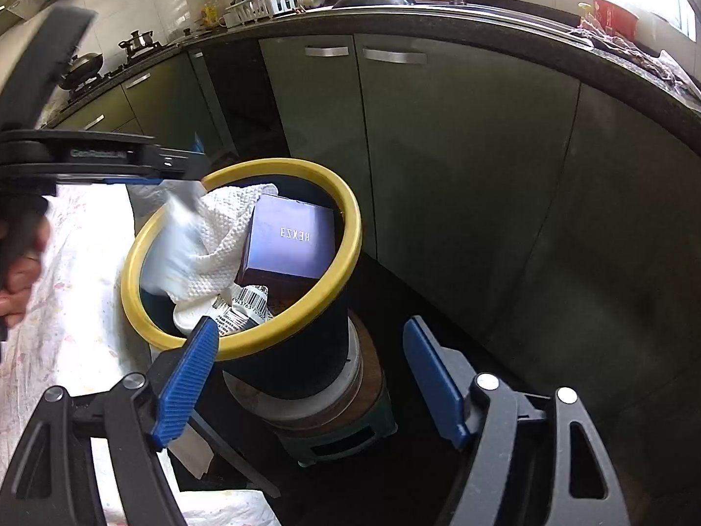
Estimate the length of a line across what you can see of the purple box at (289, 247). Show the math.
Real size ≈ 9.2 cm
Edges: (277, 297), (301, 201)
Size in the image = √((301 − 277)² + (297 − 201)²) = 99 px
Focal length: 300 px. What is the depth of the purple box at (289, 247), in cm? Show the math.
Distance = focal length × real size ÷ size in the image = 300 × 9.2 ÷ 99 = 27.9 cm
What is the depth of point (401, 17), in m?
0.354
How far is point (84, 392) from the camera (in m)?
0.141
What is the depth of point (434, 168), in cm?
51.6
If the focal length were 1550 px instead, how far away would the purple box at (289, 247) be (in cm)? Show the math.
Distance = focal length × real size ÷ size in the image = 1550 × 9.2 ÷ 99 = 144.0 cm
